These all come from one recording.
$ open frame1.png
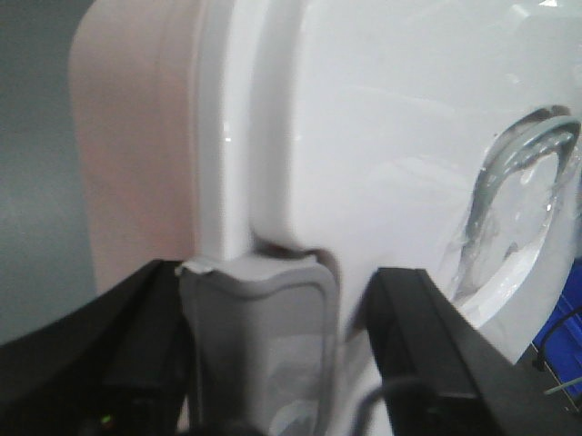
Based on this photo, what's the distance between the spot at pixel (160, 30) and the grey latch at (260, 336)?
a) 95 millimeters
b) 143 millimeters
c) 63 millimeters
c) 63 millimeters
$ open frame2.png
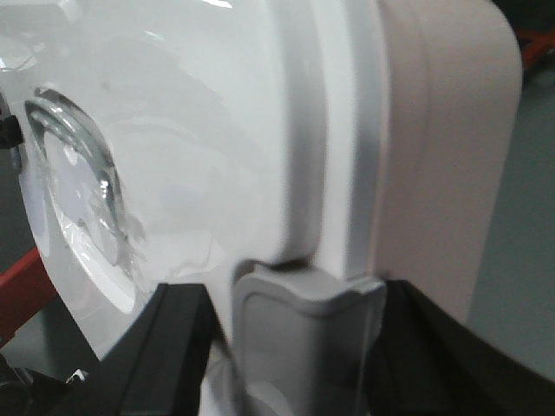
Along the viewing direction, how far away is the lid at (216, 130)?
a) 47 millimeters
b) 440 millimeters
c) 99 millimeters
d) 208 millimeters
c) 99 millimeters
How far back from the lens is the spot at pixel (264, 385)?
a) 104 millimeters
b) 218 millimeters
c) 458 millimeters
a) 104 millimeters
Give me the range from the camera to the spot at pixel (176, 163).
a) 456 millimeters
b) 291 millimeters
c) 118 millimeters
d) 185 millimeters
c) 118 millimeters
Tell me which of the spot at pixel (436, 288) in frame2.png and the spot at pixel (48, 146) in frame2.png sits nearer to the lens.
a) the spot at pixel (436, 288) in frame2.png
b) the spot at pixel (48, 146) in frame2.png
a) the spot at pixel (436, 288) in frame2.png
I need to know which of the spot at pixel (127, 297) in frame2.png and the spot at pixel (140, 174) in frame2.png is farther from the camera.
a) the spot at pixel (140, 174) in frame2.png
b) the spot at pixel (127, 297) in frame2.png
b) the spot at pixel (127, 297) in frame2.png
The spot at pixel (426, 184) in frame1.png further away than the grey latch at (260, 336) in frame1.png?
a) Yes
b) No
a) Yes
